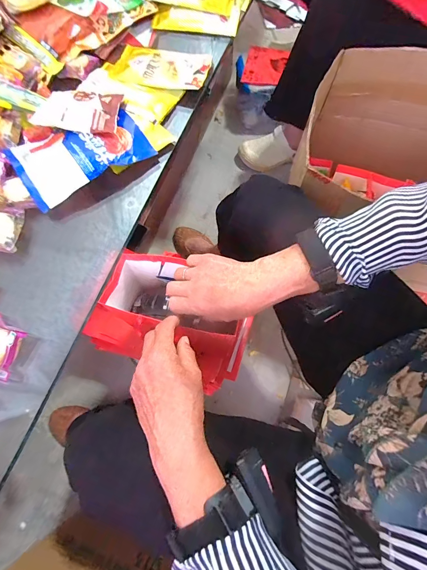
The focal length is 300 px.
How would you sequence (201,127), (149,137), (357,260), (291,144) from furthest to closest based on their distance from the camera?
1. (201,127)
2. (291,144)
3. (149,137)
4. (357,260)

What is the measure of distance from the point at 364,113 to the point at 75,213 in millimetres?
706

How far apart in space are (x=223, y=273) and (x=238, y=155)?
2.514 feet

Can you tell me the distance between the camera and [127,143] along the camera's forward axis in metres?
0.422

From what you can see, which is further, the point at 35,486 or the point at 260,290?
the point at 35,486

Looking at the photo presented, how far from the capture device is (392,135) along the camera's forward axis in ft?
2.485

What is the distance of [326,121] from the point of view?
0.752 m

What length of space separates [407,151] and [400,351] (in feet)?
2.141

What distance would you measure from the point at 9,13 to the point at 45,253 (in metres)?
0.369

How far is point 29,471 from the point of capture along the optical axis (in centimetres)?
72.6

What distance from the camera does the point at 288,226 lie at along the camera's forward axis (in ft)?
1.444

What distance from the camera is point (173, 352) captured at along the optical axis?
323 mm

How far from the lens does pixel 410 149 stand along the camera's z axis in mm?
772

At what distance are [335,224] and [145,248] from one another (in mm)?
656

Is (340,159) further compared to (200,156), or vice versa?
(200,156)

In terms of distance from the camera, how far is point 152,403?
0.299 metres

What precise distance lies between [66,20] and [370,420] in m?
0.715

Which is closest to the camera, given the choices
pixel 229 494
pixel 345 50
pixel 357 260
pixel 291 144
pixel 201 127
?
pixel 229 494

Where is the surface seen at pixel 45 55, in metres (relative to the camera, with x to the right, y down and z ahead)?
(-0.261, -0.356, 0.466)

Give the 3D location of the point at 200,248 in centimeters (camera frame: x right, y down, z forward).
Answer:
(-3.7, -10.2, 84.9)

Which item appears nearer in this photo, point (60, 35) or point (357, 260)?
point (357, 260)

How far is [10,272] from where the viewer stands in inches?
15.54

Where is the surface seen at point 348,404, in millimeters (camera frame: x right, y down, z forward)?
(169, 150, 375)
